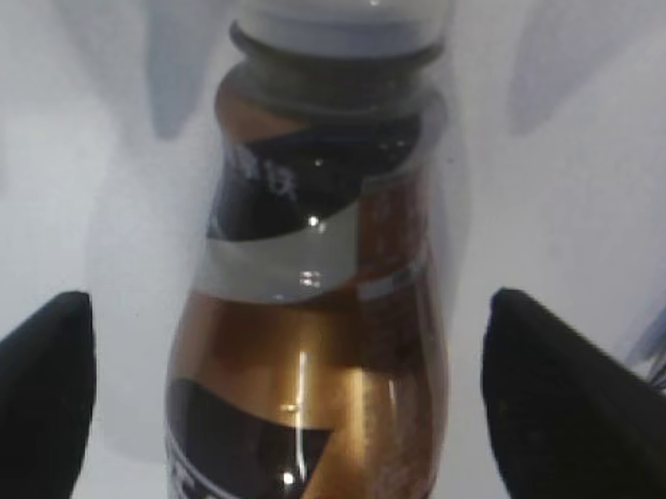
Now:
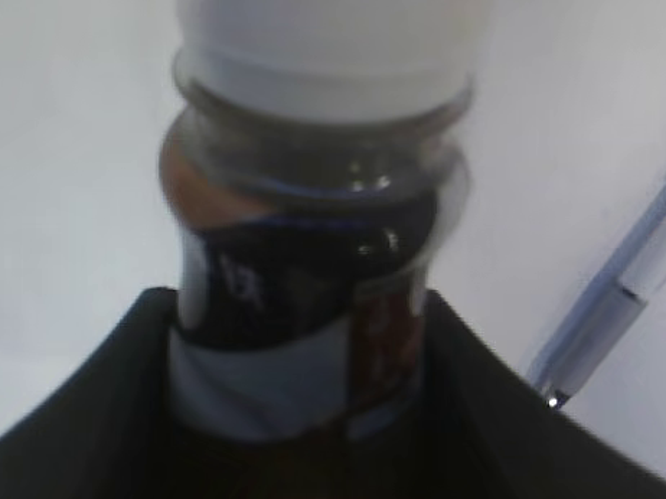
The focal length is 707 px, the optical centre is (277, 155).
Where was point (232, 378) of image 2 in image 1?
moved
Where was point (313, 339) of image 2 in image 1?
moved
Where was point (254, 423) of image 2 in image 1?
moved
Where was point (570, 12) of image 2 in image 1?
out of view
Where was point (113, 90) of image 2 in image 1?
out of view
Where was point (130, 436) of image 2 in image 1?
on the gripper
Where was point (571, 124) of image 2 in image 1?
out of view
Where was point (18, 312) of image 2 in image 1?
out of view
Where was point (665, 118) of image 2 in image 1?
out of view
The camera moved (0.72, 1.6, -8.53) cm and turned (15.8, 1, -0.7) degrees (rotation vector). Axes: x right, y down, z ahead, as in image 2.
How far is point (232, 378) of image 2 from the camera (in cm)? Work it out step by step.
In image 1: it moved, so can't triangulate
Estimated depth: about 8.2 cm
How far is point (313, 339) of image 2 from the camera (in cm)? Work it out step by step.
In image 1: it moved, so can't triangulate
Estimated depth: about 7.8 cm
